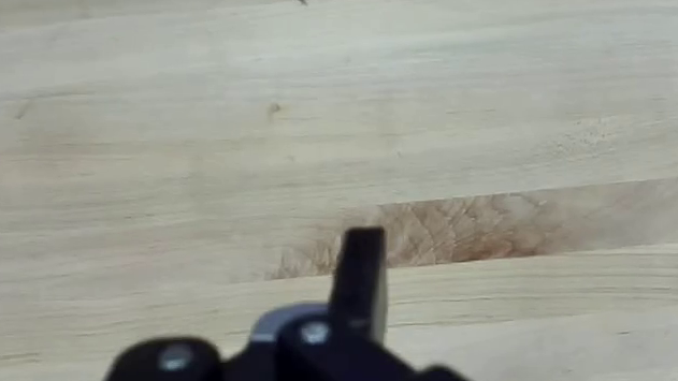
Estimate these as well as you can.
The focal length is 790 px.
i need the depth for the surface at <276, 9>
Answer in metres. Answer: Around 0.472 metres.
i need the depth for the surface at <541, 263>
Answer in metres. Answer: Around 0.489 metres.
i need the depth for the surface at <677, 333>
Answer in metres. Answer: Around 0.490 metres.
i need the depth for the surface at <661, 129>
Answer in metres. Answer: Around 0.461 metres.
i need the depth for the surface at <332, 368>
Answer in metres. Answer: Around 0.108 metres.
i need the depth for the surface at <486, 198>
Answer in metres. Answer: Around 0.483 metres.
